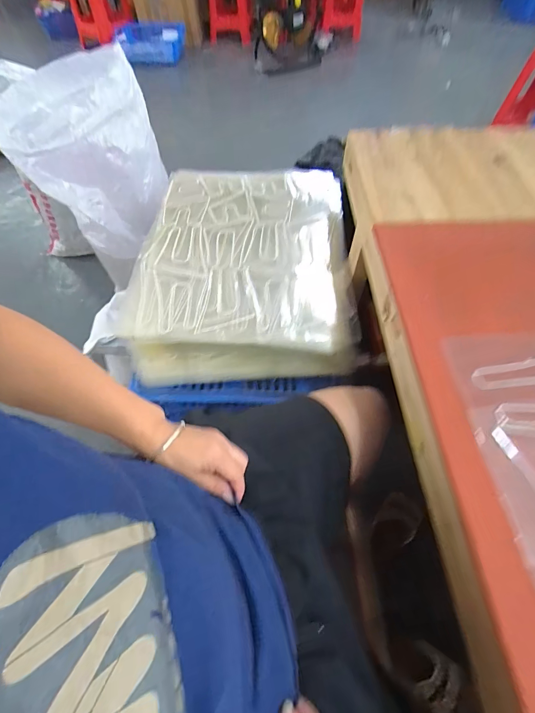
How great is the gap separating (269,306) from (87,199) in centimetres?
74.6

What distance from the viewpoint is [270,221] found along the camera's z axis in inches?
32.61

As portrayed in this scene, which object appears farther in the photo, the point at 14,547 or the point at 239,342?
the point at 239,342

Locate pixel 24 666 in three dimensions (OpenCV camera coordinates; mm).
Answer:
(-96, 123, 137)

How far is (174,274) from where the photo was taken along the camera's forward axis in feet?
2.45

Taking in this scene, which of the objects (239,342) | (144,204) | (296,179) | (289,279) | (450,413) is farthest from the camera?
(144,204)

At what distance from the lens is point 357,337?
2.185 ft

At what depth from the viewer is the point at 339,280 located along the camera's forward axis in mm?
755

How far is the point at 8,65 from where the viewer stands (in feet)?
3.38

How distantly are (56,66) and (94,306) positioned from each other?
813 millimetres

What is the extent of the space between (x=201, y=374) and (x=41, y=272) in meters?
1.34

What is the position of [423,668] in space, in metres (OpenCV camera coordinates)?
(0.334, 0.669, 0.742)

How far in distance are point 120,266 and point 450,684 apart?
4.797ft

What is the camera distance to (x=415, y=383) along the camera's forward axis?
464mm

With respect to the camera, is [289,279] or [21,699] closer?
[21,699]

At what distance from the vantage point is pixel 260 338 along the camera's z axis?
26.12 inches

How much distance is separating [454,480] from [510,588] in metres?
0.10

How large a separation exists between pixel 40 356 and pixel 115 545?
0.780ft

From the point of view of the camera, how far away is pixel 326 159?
3.460 feet

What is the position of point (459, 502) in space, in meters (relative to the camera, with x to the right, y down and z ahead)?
(0.205, 0.156, 0.370)

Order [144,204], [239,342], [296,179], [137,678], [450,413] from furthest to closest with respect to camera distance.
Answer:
1. [144,204]
2. [296,179]
3. [239,342]
4. [450,413]
5. [137,678]

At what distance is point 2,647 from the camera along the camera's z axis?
134 millimetres

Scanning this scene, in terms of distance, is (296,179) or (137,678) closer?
(137,678)
